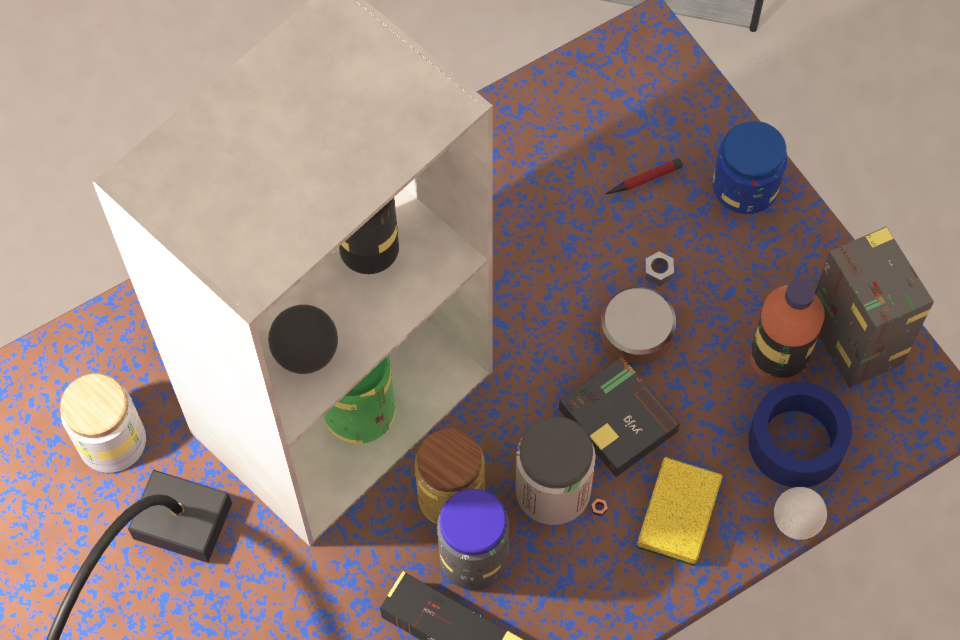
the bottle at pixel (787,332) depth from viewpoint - 2.0 metres.
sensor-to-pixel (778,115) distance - 3.3 metres.
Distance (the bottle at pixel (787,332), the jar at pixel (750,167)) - 0.2 metres.
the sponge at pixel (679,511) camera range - 2.1 metres.
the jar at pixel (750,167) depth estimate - 2.2 metres.
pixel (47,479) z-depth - 2.1 metres.
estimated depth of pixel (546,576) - 2.1 metres.
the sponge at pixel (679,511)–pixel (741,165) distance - 0.4 metres.
